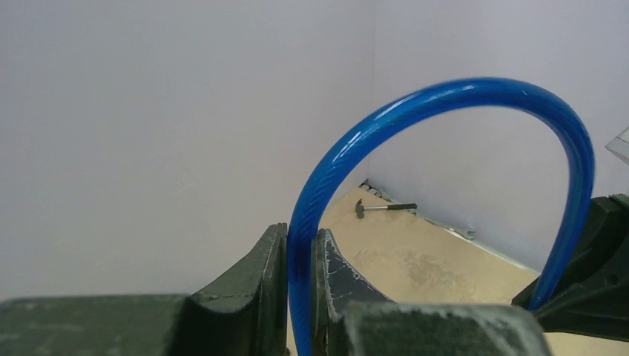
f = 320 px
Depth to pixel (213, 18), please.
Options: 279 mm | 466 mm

466 mm

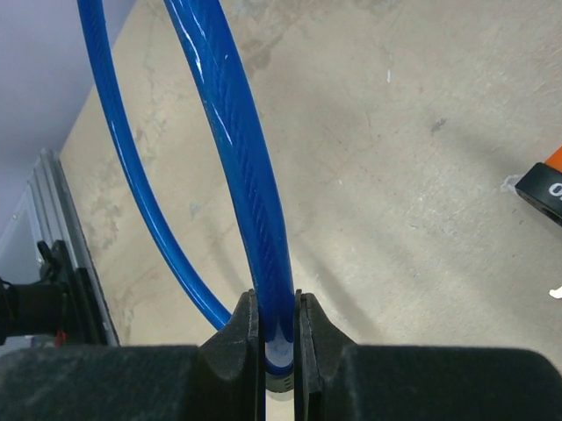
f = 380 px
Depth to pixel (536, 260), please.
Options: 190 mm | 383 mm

190 mm

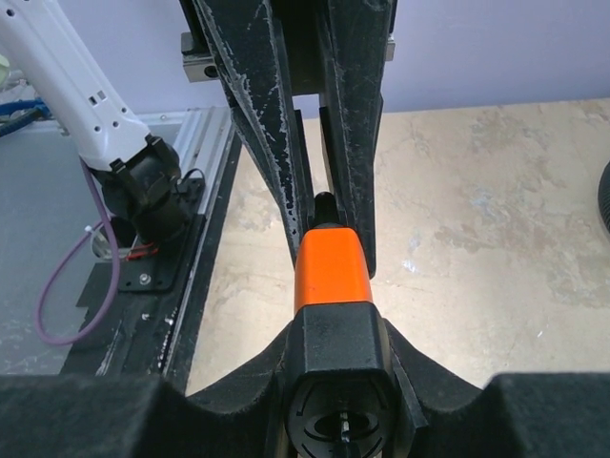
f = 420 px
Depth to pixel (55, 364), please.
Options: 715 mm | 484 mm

484 mm

